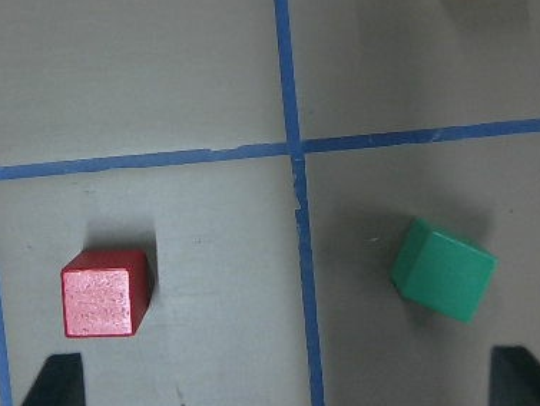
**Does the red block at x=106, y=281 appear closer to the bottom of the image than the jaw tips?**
no

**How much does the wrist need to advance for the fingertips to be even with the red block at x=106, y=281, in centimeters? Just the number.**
28.5

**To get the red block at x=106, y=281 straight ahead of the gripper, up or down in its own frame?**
down

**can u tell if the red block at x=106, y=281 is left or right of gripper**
left

